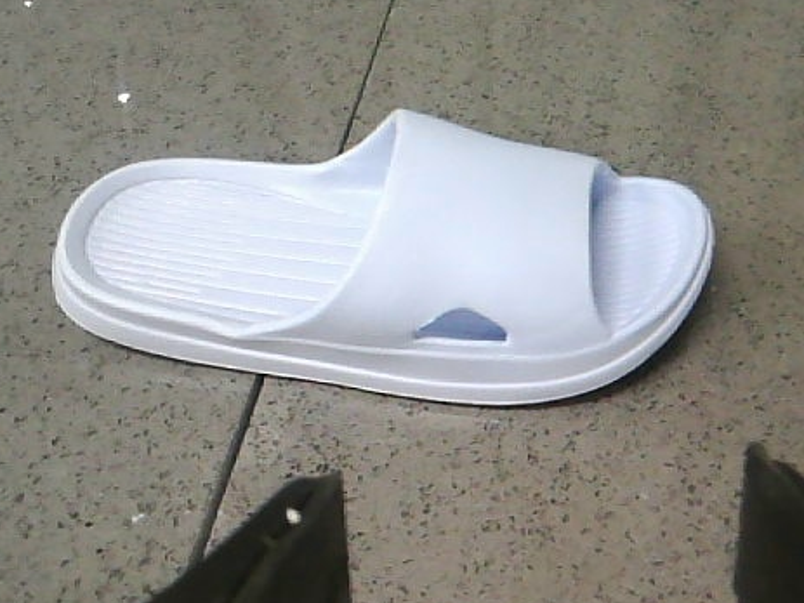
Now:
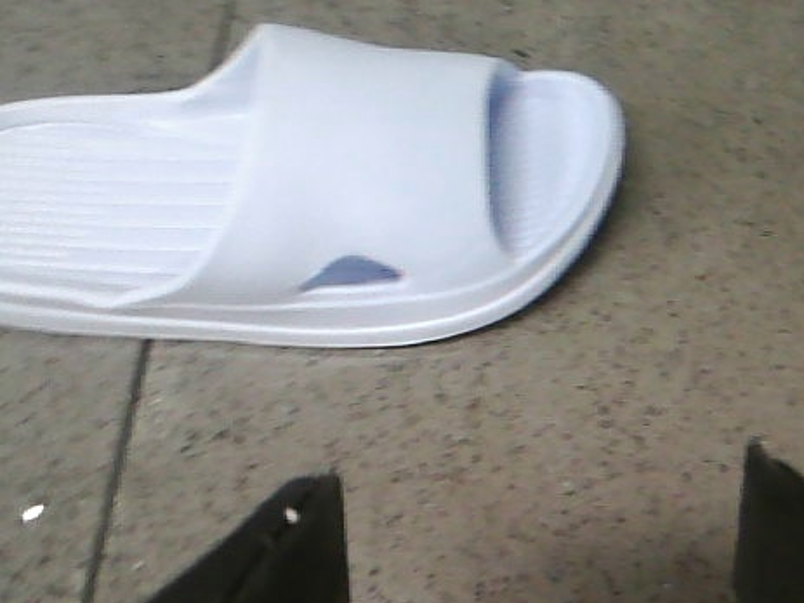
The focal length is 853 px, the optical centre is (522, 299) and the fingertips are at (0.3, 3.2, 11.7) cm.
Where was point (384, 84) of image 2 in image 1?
[502, 166]
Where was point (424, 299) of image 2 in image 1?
[524, 360]
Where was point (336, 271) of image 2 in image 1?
[446, 324]
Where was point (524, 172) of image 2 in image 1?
[621, 262]
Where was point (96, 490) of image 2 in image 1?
[200, 504]
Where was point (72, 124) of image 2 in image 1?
[213, 182]
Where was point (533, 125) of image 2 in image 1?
[629, 223]
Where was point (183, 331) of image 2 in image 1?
[295, 369]
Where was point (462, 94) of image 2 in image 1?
[571, 183]
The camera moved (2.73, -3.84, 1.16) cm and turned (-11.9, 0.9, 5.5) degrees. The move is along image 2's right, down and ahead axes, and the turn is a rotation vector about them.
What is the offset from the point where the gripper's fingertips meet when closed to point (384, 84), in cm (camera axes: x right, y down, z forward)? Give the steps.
In image 1: (502, 166)
Lens distortion: small
Corrected for the turn = (502, 166) rotated by (11.9, -0.9, -5.5) degrees = (465, -21)
Shift in y = -21 - 84 = -105 px
Pixels from centre = -21 - 299 = -320 px
Depth = (focal length · move down - pixels from centre · move ahead) / shift = (853 · (-3.84) - (-320) · 1.16) / (-105) = (-3275.52 - (-371.2)) / (-105) = -2904.32 / (-105) = 27.7 cm
Right of the camera = (x - centre x) · depth / focal length = (384 - 522) · 27.7 / 853 = -4.5 cm
Down from the camera = (y - centre y) · depth / focal length = (84 - 299) · 27.7 / 853 = -7.0 cm
Offset = (right, down, depth) - fingertips = (-4.5, -7.0, 27.7) - (0.3, 3.2, 11.7) = (-4.8, -10.2, 16.0) cm
Between the fingers? no
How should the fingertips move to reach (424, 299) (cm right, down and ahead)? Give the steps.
In image 1: (524, 360)
Lens distortion: small
Corrected for the turn = (524, 360) rotated by (11.9, -0.9, -5.5) degrees = (508, 182)
Shift in y = 182 - 299 = -117 px
Pixels from centre = 182 - 299 = -117 px
Depth = (focal length · move down - pixels from centre · move ahead) / shift = (853 · (-3.84) - (-117) · 1.16) / (-117) = (-3275.52 - (-135.72)) / (-117) = -3139.8 / (-117) = 26.8 cm
Right of the camera = (x - centre x) · depth / focal length = (424 - 522) · 26.8 / 853 = -3.1 cm
Down from the camera = (y - centre y) · depth / focal length = (299 - 299) · 26.8 / 853 = 0.0 cm
Offset = (right, down, depth) - fingertips = (-3.1, 0.0, 26.8) - (0.3, 3.2, 11.7) = (-3.4, -3.2, 15.1) cm
Between the fingers? no
